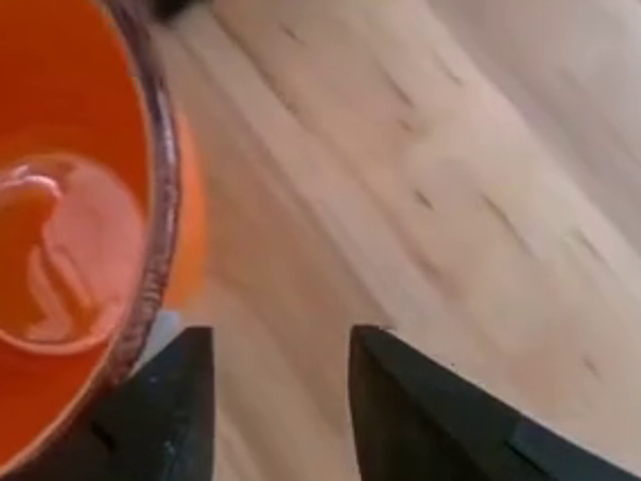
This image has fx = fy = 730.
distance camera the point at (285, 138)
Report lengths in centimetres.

approximately 19.2 centimetres

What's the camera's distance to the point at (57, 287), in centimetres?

approximately 17.4 centimetres

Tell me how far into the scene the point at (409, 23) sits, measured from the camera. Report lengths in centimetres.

approximately 19.8 centimetres

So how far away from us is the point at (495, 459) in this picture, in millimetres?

approximately 70 millimetres

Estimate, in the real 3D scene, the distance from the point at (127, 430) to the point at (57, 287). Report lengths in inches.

approximately 4.5 inches

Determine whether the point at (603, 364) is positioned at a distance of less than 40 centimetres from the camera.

yes

